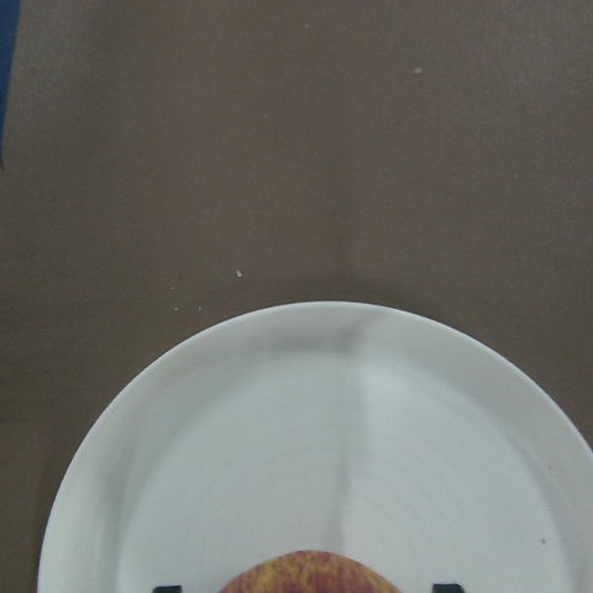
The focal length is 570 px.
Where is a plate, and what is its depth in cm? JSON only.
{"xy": [357, 431], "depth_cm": 19.4}
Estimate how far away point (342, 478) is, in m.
0.193
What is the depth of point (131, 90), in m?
0.221
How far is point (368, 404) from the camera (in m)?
0.195
